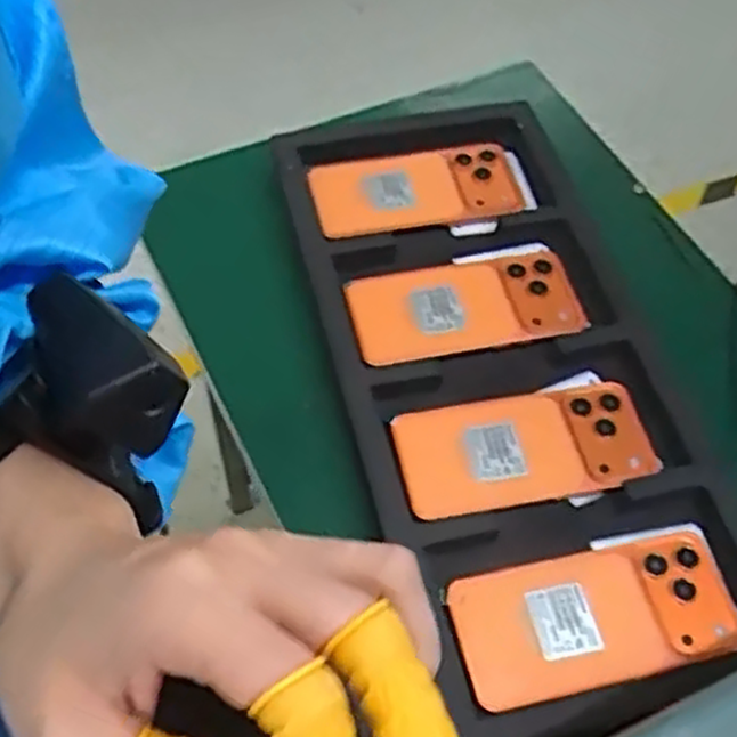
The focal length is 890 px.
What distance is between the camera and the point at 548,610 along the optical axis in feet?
1.676

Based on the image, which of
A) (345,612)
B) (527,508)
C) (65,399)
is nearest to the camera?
(345,612)

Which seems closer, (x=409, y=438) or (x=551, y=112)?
(x=409, y=438)

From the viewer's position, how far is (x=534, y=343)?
0.615 meters

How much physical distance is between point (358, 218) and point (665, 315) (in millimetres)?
236

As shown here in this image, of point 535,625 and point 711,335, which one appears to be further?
point 711,335

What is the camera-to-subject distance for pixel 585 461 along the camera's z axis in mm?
568

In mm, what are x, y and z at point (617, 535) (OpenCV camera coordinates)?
(152, 102, 543)

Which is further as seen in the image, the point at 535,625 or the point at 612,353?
the point at 612,353

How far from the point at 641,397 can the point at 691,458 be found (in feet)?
0.169

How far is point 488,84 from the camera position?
2.546ft

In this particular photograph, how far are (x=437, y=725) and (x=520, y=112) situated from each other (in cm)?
61.1

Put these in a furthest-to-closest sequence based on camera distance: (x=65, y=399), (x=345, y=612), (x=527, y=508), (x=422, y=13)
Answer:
(x=422, y=13)
(x=527, y=508)
(x=65, y=399)
(x=345, y=612)

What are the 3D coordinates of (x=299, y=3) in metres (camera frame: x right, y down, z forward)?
(-0.129, -0.682, 1.683)

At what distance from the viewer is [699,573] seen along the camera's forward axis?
52.7 centimetres

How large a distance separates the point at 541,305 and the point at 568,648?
0.243m

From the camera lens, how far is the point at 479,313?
2.058 feet

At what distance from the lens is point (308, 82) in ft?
5.720

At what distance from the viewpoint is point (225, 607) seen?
210mm

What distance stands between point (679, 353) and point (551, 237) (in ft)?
0.416

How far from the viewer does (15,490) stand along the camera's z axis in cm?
27.1

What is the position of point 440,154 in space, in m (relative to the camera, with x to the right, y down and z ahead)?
(0.057, -0.168, 0.703)

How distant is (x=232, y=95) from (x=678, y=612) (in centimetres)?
153.4
